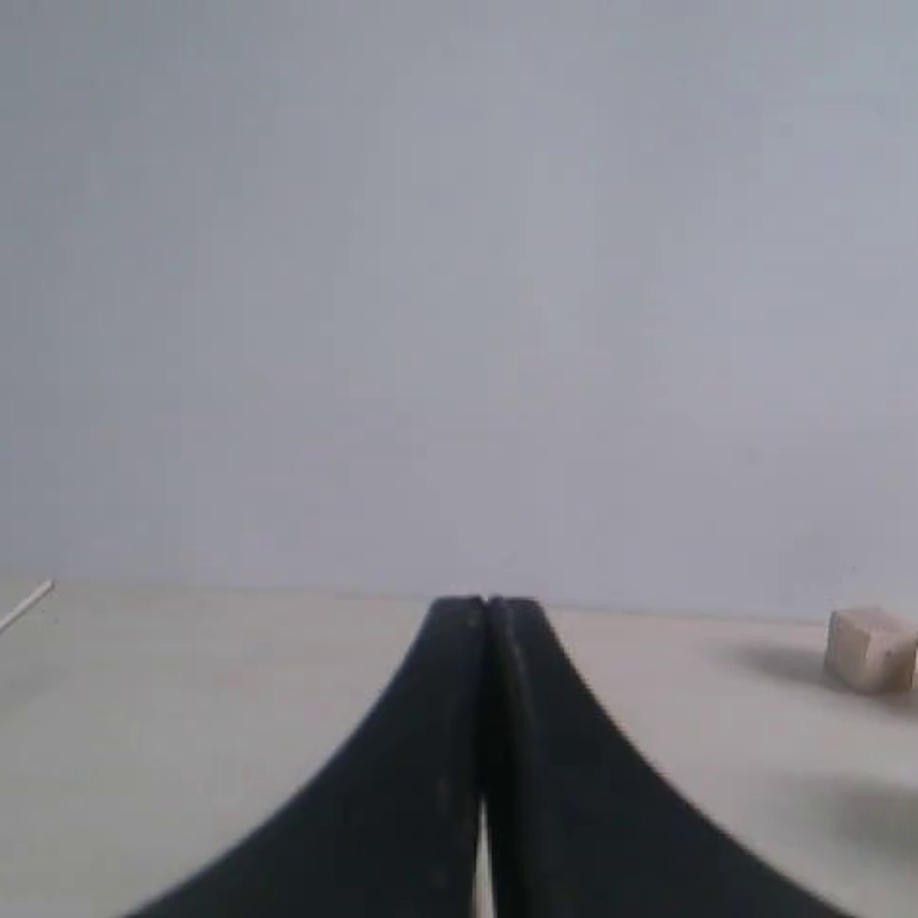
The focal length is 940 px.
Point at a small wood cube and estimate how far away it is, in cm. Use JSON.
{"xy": [873, 641], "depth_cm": 60.3}
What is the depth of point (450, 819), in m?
0.070
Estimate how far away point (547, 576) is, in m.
0.709
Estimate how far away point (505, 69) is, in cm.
61.6
